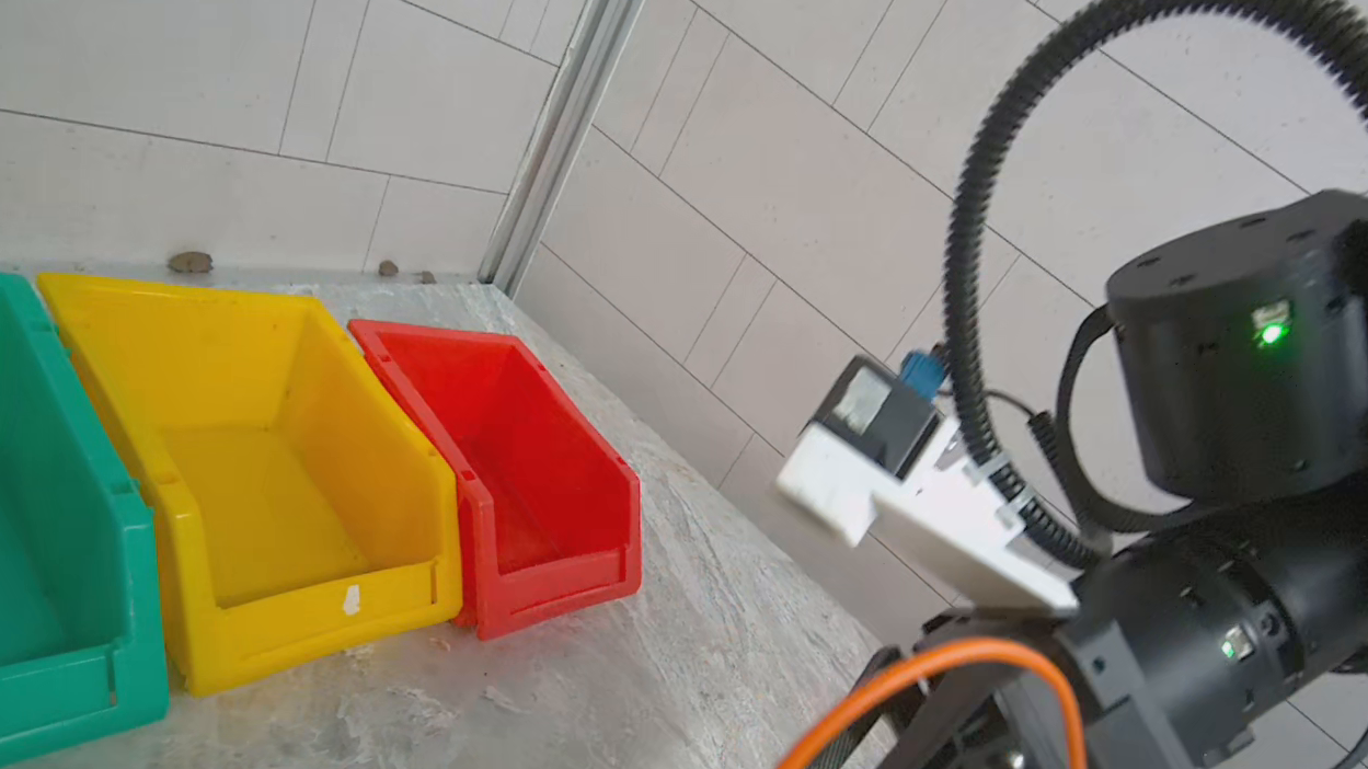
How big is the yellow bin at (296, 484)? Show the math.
Real size ≈ 17.8 cm
Edges: (214, 289), (341, 648)
Size in pixels = √((341 − 214)² + (648 − 289)²) = 381 px
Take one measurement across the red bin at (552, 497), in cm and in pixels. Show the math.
Real size ≈ 17.8 cm
Edges: (467, 332), (570, 610)
Size in pixels = √((570 − 467)² + (610 − 332)²) = 296 px
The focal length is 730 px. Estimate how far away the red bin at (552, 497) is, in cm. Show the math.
Distance from the camera = focal length × real size ÷ size in pixels = 730 × 17.8 ÷ 296 = 43.9 cm
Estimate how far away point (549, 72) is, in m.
0.653
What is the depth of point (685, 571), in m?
0.541
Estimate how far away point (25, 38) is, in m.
0.371
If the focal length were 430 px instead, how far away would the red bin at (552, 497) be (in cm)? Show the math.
Distance from the camera = focal length × real size ÷ size in pixels = 430 × 17.8 ÷ 296 = 25.9 cm
